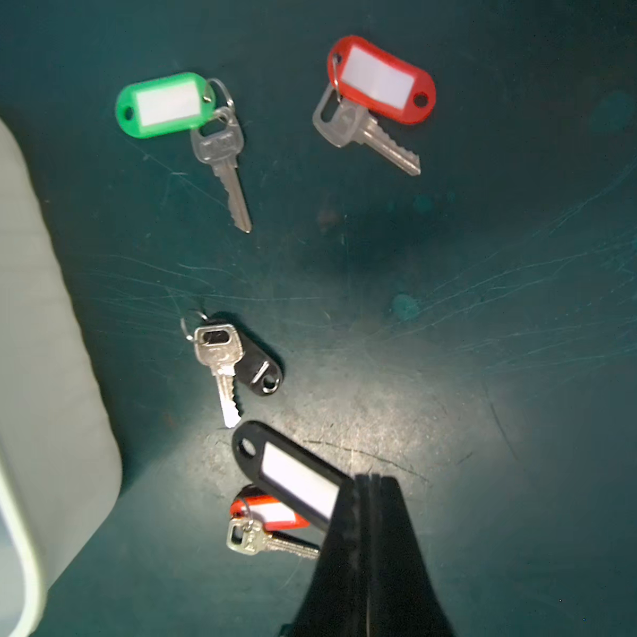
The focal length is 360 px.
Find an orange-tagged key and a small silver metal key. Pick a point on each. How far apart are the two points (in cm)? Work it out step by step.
Orange-tagged key: pixel (387, 85), depth ≈ 15.9 cm
Small silver metal key: pixel (351, 125), depth ≈ 16.5 cm
Gap in the image plane ≈ 2.1 cm
Depth gap = 16.5 - 15.9 = 0.6 cm
Straight-line distance = sqrt(gap in the image plane^2 + depth gap^2) = sqrt(2.1^2 + 0.6^2) = 2.2 cm
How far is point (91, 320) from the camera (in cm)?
19.1
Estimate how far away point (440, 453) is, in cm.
18.8
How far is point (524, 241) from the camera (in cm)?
16.8
